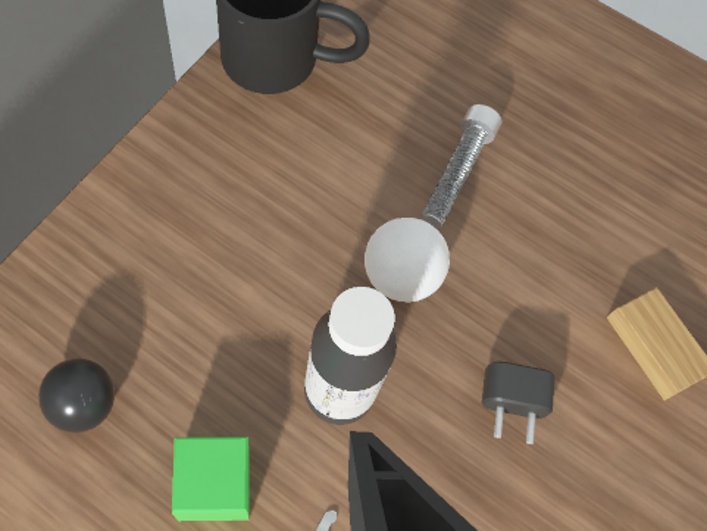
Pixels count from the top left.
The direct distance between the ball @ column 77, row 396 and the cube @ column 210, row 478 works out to 8.8 cm.
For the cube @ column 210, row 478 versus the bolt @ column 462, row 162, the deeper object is the bolt.
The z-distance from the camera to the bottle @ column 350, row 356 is 40.4 cm.
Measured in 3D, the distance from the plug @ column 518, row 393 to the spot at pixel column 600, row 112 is 23.1 cm.
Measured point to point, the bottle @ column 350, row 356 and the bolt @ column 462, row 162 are 20.9 cm apart.
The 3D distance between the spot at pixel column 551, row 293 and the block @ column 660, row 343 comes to 7.1 cm.
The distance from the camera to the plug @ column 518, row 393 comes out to 49.8 cm.
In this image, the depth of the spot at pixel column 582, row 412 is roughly 52.4 cm.
